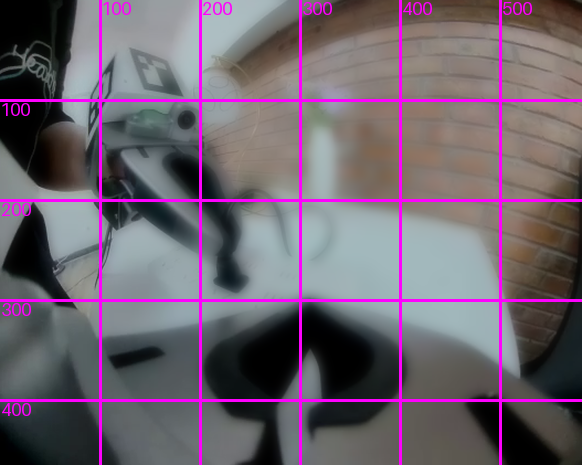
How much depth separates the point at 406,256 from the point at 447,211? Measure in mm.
approximately 81 mm
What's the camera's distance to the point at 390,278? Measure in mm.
approximately 188 mm
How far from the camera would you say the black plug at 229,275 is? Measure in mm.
approximately 140 mm
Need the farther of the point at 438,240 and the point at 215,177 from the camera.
the point at 438,240
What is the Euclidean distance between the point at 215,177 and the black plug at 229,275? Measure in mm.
approximately 93 mm
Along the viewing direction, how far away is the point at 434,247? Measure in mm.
approximately 232 mm
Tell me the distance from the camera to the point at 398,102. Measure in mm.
approximately 299 mm
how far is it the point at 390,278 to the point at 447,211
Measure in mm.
approximately 301 mm
